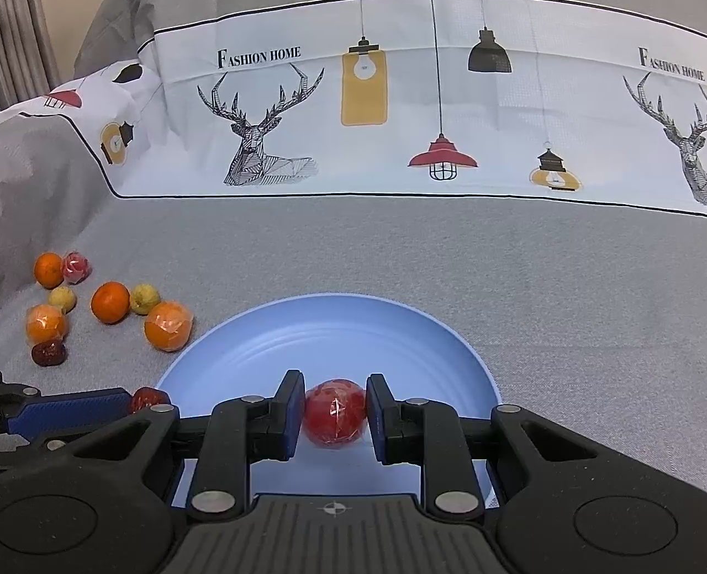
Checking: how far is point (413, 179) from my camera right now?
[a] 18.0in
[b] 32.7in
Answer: a
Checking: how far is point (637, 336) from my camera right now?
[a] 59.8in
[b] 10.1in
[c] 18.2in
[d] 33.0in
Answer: b
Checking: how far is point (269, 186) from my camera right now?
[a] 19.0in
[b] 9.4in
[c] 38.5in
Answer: a
